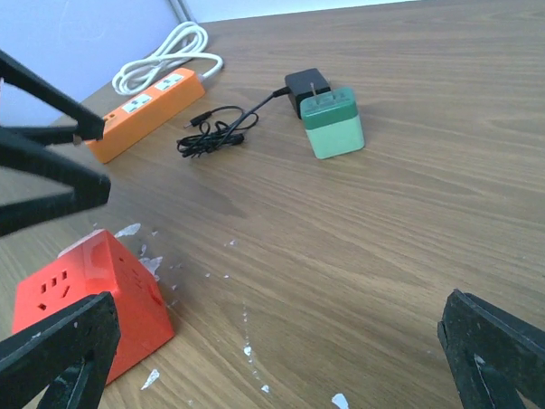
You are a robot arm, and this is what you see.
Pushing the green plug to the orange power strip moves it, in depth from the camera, farther
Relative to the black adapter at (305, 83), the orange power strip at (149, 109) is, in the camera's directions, 18.1 centimeters to the left, 0.1 centimeters down and 9.8 centimeters forward.
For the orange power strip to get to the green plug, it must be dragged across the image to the right.
